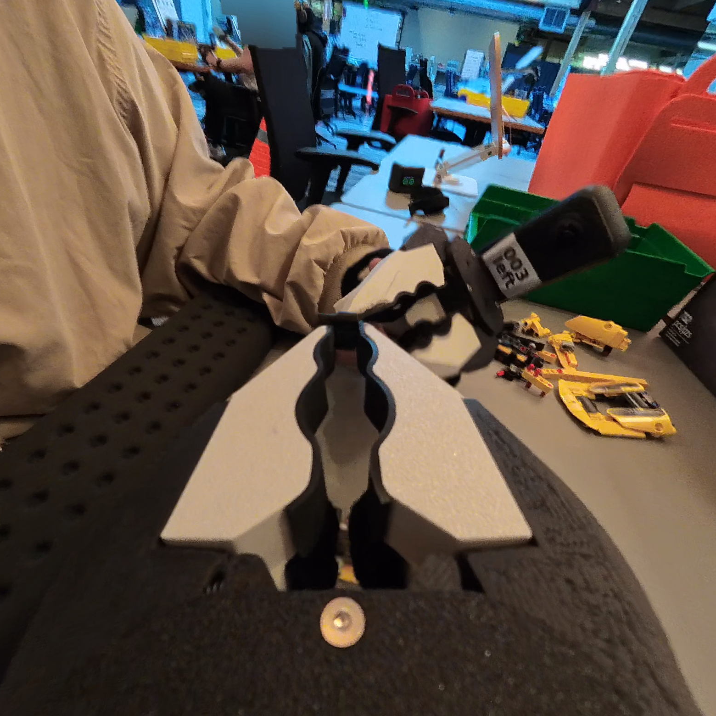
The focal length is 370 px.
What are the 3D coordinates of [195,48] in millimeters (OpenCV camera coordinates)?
(-1223, -2311, 2814)

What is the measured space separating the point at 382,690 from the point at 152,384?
28.0 cm

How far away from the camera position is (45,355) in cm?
25.9

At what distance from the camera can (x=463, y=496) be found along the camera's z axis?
7.0cm

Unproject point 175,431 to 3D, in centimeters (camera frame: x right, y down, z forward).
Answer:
(-12.4, 5.1, 24.5)

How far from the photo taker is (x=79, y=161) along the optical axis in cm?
27.3

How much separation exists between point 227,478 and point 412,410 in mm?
45

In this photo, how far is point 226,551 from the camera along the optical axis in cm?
6.1

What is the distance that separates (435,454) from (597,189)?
0.682 feet

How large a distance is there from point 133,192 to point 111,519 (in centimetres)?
33.2

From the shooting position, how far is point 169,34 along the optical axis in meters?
2.988

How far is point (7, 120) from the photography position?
0.751 feet

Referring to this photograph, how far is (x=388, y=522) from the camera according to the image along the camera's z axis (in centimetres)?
7.0

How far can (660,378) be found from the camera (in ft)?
1.464

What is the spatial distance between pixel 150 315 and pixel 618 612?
435 mm

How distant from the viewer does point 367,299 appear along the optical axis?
0.168 meters

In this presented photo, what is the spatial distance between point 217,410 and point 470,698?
7.3cm

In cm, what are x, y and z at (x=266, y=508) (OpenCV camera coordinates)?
(-1.7, 2.8, 6.7)
